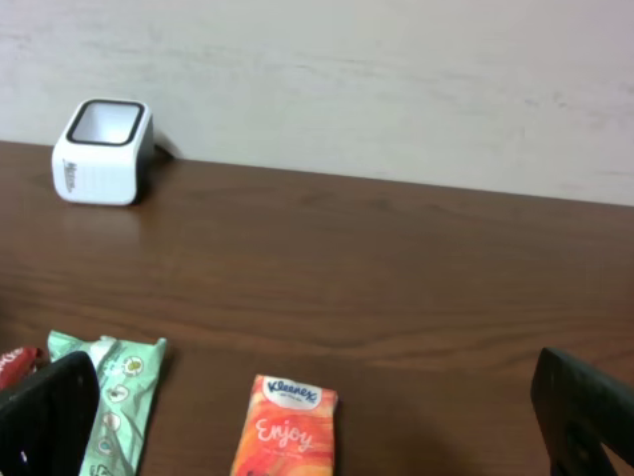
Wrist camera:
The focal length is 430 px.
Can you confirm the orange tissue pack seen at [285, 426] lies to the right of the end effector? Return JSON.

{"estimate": false}

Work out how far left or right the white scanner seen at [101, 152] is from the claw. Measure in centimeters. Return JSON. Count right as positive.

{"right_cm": -21.8}

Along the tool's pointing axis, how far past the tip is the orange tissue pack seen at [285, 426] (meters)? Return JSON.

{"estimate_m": 0.092}

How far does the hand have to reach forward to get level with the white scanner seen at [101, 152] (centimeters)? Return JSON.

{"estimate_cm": 37.0}

